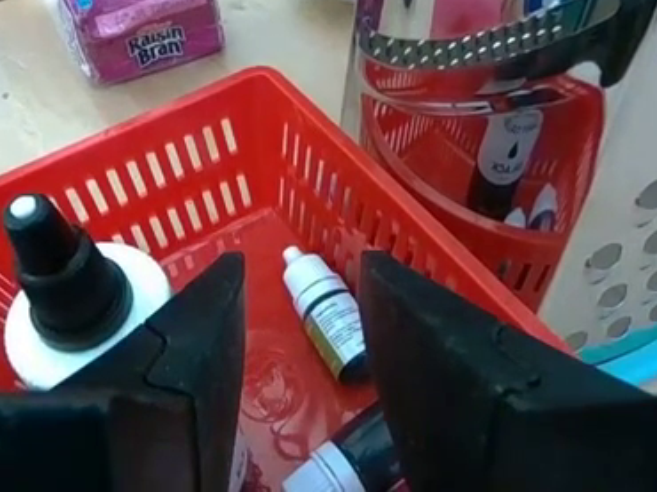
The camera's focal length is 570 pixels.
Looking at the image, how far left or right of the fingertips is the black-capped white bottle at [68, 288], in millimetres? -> 36 mm to the left
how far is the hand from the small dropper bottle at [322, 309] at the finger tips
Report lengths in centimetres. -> 6.3 cm
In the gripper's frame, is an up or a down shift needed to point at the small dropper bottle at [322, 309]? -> down
